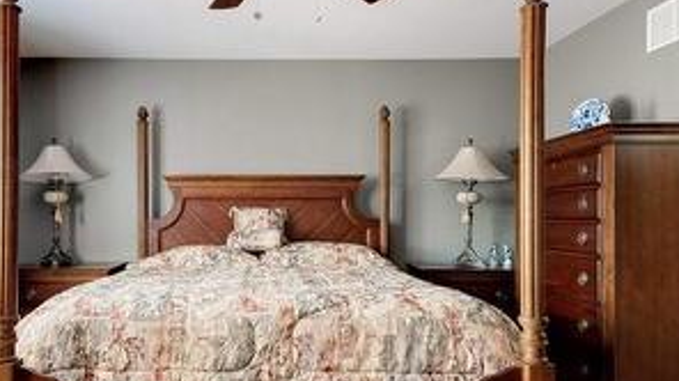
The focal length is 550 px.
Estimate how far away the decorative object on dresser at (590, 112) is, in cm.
334.5
